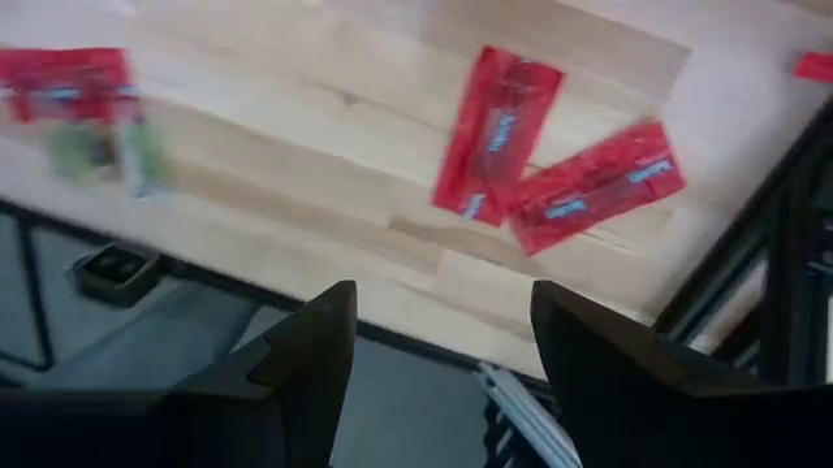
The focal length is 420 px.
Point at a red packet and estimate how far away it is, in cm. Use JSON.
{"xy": [513, 83], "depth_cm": 27.0}
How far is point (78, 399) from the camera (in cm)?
3.5
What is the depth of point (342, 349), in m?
0.089
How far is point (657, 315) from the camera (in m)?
0.336
